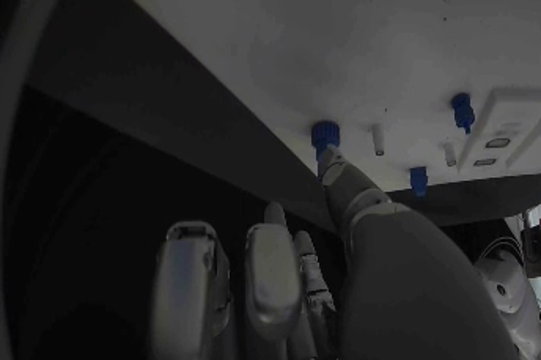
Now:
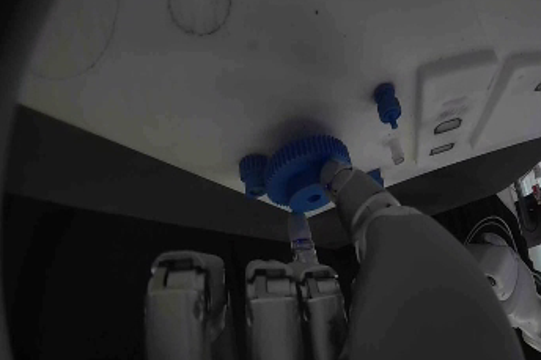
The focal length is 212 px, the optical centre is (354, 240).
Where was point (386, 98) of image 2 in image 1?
[464, 106]
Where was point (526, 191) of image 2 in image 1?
[532, 222]
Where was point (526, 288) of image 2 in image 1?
[530, 308]
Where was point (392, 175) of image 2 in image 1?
[435, 175]
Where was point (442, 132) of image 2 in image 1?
[491, 148]
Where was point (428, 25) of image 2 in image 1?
[513, 60]
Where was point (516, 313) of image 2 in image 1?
[518, 330]
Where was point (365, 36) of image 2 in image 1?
[468, 52]
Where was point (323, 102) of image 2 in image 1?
[412, 94]
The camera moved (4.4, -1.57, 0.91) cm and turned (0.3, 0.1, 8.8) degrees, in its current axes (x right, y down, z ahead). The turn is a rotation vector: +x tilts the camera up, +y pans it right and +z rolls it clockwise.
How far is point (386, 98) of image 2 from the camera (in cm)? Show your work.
In image 1: (464, 106)
Lens distortion: too large to triangulate
Depth ≈ 11.3 cm
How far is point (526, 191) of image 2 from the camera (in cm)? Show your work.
In image 1: (532, 222)
Lens distortion: too large to triangulate
Depth ≈ 131.9 cm
